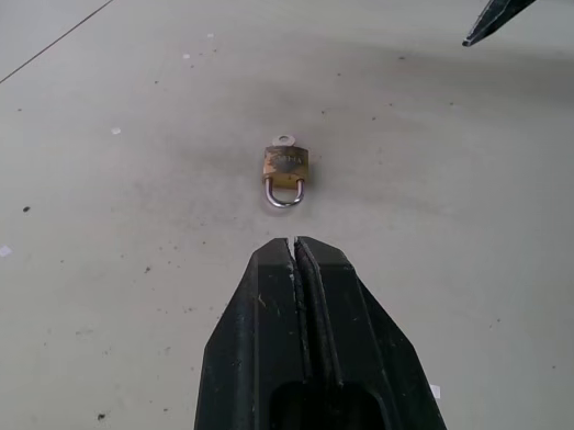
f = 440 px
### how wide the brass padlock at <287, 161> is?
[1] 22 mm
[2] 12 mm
1

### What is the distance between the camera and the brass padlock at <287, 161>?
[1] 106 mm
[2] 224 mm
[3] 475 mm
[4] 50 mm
2

